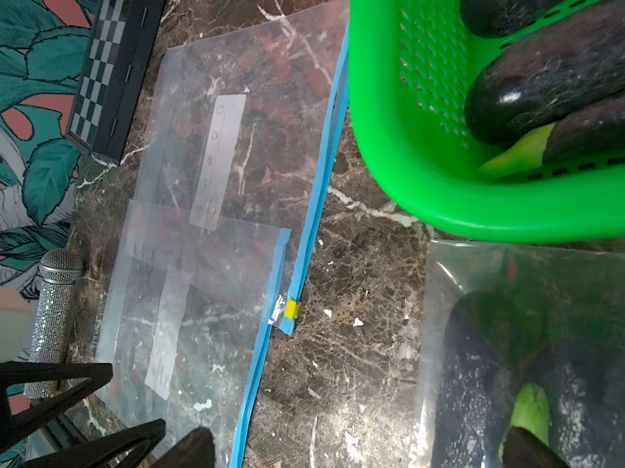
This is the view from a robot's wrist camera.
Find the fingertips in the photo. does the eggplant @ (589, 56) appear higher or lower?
Higher.
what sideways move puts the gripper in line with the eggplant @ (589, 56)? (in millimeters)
Right 98 millimeters.
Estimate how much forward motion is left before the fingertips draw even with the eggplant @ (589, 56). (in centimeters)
9.0 centimeters.
